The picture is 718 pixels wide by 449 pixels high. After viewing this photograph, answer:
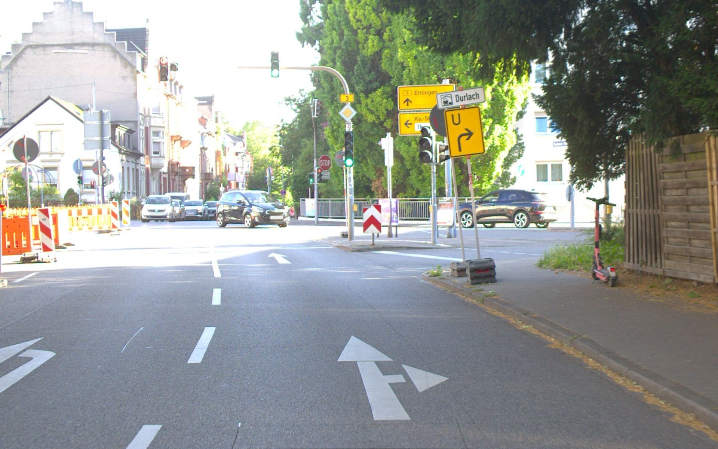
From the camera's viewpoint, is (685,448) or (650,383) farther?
(650,383)

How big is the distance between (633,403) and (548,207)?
44635mm

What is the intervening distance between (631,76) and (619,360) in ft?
37.0

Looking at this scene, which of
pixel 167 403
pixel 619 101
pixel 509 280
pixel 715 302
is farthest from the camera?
pixel 619 101

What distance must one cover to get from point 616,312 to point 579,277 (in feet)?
13.7

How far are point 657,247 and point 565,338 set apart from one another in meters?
5.98

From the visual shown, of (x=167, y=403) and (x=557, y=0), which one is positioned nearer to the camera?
(x=167, y=403)

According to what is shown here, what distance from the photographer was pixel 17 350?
11.4 m

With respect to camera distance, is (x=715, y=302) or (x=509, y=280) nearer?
(x=715, y=302)

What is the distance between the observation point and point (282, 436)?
7641mm

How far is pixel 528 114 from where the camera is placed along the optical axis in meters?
71.6

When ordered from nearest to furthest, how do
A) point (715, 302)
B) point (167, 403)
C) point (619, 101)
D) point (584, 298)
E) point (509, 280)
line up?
1. point (167, 403)
2. point (715, 302)
3. point (584, 298)
4. point (509, 280)
5. point (619, 101)

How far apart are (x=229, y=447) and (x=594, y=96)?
486 inches

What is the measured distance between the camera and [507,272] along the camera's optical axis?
19.1 metres

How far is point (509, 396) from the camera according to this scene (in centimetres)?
894

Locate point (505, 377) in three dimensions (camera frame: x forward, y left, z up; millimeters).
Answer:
(9815, -1140, -1198)

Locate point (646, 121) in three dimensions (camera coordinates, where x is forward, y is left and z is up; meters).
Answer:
(17.70, -4.00, 1.35)

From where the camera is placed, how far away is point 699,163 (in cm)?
1587

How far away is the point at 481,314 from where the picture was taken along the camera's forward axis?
47.2 feet

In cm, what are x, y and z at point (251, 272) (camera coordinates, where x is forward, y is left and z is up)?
(2106, 173, -86)

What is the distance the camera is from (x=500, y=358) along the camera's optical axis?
35.8 ft

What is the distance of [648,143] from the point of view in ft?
59.2

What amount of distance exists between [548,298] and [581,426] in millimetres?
7327
